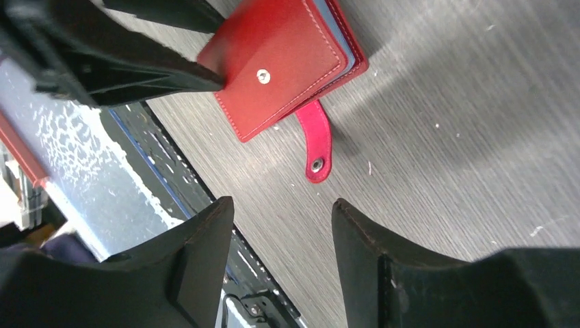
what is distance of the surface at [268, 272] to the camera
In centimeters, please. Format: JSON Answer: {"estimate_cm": 32.9}
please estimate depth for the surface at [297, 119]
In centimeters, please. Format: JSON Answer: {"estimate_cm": 21.4}
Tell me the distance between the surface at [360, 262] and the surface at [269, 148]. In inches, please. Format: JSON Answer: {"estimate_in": 6.3}
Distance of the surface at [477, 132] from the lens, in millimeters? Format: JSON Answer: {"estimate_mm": 154}
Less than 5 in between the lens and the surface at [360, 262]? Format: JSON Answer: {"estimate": true}
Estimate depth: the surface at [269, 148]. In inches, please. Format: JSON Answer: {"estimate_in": 9.5}
